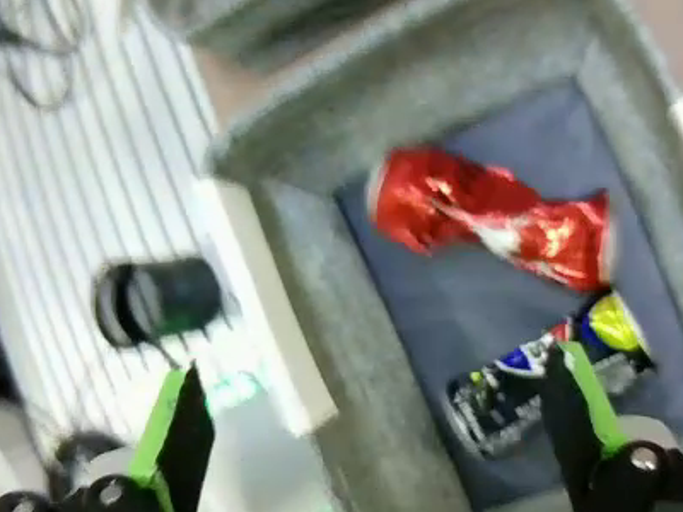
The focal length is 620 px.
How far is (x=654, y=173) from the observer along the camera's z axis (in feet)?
0.991

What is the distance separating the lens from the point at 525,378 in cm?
32.2

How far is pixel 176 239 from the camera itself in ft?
2.039

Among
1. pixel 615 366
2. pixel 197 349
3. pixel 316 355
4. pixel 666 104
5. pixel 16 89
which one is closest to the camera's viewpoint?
pixel 666 104

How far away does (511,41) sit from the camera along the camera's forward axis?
313 mm

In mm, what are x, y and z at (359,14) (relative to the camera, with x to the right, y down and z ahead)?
(11, -152, 373)

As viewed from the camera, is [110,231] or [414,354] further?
[110,231]

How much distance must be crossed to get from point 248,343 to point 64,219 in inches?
11.16

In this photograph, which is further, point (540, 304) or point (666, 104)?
point (540, 304)

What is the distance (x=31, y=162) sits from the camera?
27.34 inches

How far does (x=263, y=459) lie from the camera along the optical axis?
51.3 cm

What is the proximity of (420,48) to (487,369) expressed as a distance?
0.174 meters

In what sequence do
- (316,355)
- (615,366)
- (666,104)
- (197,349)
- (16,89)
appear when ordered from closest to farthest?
1. (666,104)
2. (615,366)
3. (316,355)
4. (197,349)
5. (16,89)

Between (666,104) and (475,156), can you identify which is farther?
(475,156)

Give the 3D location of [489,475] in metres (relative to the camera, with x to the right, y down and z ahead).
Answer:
(0.090, 0.135, 0.359)

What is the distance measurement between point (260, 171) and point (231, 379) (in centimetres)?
28.7

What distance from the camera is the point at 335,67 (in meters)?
0.284

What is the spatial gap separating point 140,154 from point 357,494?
0.452 metres

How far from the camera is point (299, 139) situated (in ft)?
1.145

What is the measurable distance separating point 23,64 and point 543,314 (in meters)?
0.677

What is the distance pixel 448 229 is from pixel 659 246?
0.121m

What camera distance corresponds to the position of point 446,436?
0.369 metres

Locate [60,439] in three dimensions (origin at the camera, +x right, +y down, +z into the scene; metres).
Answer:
(-0.355, 0.235, 0.713)
